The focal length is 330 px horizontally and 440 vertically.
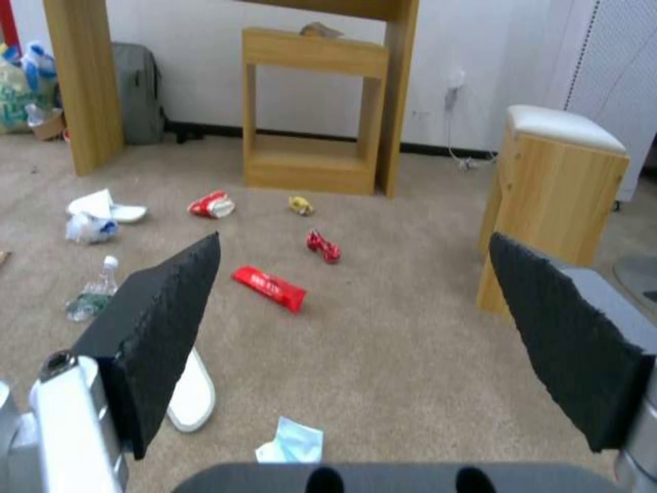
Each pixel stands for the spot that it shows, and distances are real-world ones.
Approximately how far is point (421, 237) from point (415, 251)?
0.107 metres

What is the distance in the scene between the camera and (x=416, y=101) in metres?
2.030

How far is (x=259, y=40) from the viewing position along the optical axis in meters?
1.295

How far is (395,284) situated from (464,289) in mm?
226

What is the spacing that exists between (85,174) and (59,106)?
1.899 ft

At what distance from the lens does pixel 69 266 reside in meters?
0.921

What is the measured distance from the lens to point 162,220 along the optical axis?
116.9 centimetres

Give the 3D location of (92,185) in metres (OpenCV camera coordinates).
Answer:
(-0.953, -0.181, 1.315)

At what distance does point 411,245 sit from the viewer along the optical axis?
1.217m

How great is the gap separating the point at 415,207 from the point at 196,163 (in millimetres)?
1063

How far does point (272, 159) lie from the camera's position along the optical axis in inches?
58.72

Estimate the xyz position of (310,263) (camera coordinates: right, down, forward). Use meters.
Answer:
(-0.060, 0.042, 1.056)

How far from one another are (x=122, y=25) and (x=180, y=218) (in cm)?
114.0

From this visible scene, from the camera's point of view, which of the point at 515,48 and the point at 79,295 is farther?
the point at 515,48

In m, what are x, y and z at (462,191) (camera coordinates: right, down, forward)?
(0.695, -0.212, 1.698)

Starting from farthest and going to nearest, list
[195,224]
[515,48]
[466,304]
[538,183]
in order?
[515,48]
[195,224]
[466,304]
[538,183]

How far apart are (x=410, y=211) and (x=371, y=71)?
47.3 cm

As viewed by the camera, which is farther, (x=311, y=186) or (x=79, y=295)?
(x=311, y=186)

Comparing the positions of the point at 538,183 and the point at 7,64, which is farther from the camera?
the point at 7,64

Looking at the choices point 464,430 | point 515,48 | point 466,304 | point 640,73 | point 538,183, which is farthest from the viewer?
point 515,48

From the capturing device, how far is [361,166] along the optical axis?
60.20 inches

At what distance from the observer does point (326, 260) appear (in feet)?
3.532

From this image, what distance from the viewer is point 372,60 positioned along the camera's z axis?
4.358 feet
